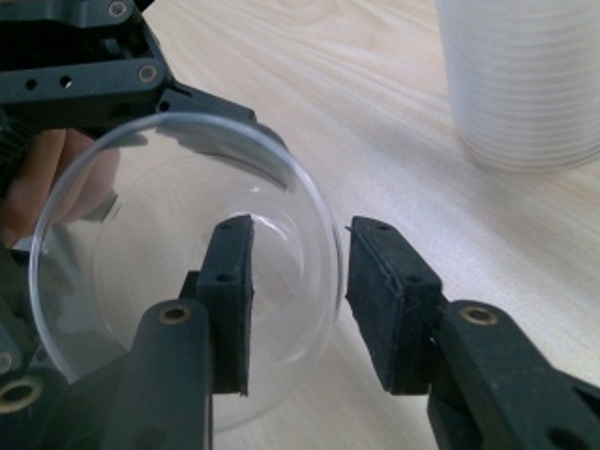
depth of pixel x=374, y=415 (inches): 6
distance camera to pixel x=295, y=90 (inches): 10
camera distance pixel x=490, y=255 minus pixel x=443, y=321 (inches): 4
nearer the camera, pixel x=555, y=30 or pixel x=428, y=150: pixel x=555, y=30
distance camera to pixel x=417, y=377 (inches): 3
